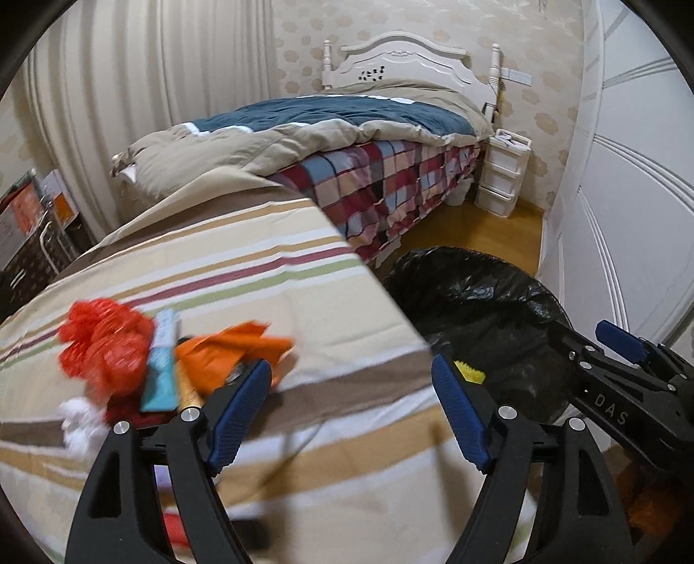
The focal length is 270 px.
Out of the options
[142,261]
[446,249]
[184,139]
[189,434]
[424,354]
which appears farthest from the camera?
[184,139]

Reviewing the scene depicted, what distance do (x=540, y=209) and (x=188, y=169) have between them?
2192 mm

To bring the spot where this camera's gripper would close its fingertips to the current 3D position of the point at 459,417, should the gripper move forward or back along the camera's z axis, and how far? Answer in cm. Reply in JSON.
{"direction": "back", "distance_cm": 4.9}

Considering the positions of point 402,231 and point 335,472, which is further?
point 402,231

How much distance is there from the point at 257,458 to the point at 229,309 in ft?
0.385

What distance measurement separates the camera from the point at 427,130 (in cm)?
74.7

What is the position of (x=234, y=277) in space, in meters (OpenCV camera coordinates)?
(-0.100, -0.012, 0.219)

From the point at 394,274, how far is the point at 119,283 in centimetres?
33.4

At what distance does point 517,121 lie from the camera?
1322 millimetres

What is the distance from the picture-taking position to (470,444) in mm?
69

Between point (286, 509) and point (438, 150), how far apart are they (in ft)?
3.766

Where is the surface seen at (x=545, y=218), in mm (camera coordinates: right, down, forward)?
(1526, -570, 1594)

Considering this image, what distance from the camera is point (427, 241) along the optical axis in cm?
133.5

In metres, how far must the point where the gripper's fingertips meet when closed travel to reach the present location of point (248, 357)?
0.054

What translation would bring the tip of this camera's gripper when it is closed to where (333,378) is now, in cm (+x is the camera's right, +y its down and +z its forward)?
(-0.9, 1.8, 2.3)

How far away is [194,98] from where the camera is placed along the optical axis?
1.316 m

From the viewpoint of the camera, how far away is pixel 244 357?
0.431 ft

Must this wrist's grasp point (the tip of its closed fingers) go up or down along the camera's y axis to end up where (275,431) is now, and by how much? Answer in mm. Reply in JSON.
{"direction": "down", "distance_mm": 43}

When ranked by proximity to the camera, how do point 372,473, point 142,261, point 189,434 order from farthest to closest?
point 142,261 → point 372,473 → point 189,434

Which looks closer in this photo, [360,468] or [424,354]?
[360,468]

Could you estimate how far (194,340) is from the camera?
0.397 ft

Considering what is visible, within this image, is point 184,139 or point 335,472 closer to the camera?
point 335,472

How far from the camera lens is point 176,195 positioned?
282 millimetres

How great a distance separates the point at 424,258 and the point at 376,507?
0.299 m

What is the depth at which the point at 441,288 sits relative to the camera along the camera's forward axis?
1.204 feet

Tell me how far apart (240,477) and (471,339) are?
1.146 ft

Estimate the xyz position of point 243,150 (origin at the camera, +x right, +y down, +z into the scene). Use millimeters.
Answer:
(-180, -241, 384)
